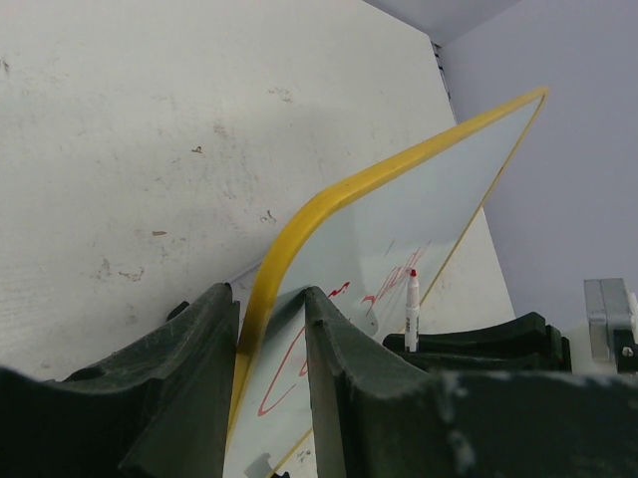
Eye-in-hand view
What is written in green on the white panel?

Nothing green; the marks are red

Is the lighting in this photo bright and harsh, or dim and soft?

Fairly dim and soft

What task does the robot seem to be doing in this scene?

Drawing or writing on a board

How far off is the spot at x=74, y=196 from whoever took this picture?

About 289 mm

How far would I have to move to get from the spot at x=340, y=113 to the whiteboard at x=421, y=190 in a straight line?

About 408 mm

